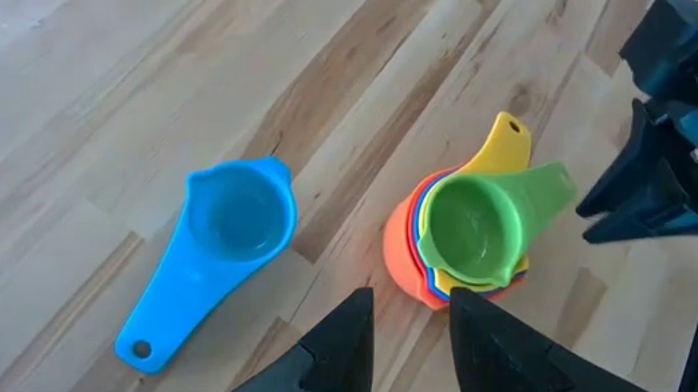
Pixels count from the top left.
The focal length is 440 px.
Horizontal direction the blue cup at (232, 234) must be moved in the image to align with the gripper: right.
To come in line with the gripper, the green measuring cup at (489, 211) has to travel across the image to the left.
